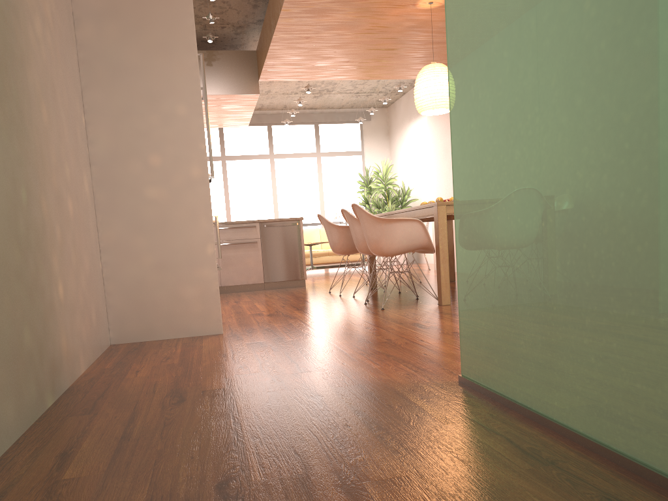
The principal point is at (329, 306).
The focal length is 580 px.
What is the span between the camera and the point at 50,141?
8.75 ft

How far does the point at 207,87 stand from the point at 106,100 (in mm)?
4439

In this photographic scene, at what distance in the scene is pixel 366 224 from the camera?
4650mm

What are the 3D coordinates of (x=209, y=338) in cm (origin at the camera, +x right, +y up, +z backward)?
(-78, -21, -372)

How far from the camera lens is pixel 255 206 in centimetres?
1232

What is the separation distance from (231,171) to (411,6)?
7104mm

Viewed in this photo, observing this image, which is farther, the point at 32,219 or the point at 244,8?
the point at 244,8

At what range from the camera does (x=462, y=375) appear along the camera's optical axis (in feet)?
7.18

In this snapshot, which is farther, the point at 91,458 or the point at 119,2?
the point at 119,2

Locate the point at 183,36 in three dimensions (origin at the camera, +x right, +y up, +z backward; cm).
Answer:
(-92, 171, -364)

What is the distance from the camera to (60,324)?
2536mm

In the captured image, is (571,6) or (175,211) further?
(175,211)

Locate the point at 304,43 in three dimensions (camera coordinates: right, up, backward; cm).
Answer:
(-28, 296, -648)

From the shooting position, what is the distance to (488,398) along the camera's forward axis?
1958 mm

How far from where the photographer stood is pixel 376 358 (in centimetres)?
274

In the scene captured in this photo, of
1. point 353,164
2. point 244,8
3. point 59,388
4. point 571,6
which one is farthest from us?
point 353,164

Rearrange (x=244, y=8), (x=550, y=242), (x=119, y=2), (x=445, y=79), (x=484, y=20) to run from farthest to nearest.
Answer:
(x=244, y=8) → (x=445, y=79) → (x=119, y=2) → (x=484, y=20) → (x=550, y=242)

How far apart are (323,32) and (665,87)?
5.68m

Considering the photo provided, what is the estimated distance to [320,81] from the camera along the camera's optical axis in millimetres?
10236

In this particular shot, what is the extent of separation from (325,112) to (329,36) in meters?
6.25

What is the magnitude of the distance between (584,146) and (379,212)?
11.3 metres

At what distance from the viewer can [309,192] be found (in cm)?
1253

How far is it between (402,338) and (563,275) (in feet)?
5.68
